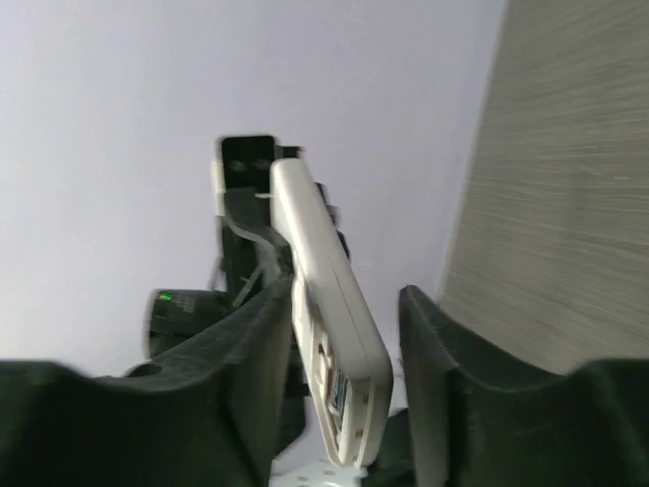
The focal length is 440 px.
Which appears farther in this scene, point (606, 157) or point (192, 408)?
point (606, 157)

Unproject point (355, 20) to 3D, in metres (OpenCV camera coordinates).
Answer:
(0.048, -0.344, 0.673)

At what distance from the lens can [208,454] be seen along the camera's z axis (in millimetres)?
62

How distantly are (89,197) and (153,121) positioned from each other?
146mm

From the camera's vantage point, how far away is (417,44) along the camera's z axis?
27.20 inches

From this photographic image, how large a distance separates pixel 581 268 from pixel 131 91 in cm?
62.4

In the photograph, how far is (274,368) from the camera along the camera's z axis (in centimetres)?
10.6

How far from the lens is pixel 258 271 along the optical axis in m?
0.226

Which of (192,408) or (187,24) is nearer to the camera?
(192,408)

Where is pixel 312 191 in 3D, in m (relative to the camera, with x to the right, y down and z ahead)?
(-0.005, -0.023, 0.191)

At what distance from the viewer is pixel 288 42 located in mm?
664

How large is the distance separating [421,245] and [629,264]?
1.339ft

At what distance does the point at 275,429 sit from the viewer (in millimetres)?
109

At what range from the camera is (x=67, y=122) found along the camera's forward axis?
643 millimetres

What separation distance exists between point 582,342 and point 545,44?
351 mm

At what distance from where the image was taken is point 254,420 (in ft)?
0.277

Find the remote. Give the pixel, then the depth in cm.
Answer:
(331,294), 14.2 cm

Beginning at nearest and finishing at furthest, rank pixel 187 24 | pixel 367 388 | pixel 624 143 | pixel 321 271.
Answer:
pixel 367 388, pixel 321 271, pixel 624 143, pixel 187 24
